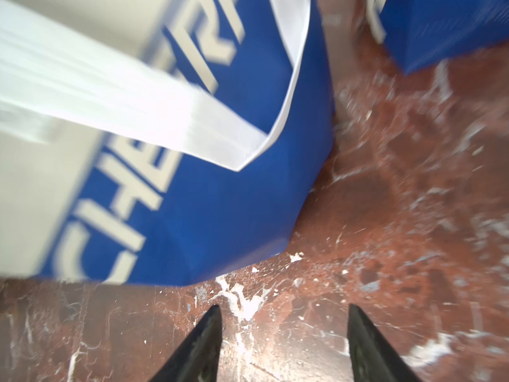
Gripper frame: the white strap seen at 51,72's up/down offset from the tool axis?
89mm up in the tool frame.

How far should you strafe to line up with the white strap seen at 51,72?
Around 74mm left.

How much does the wrist need to advance for the fingertips to be even with the white strap seen at 51,72?
Something like 13mm.

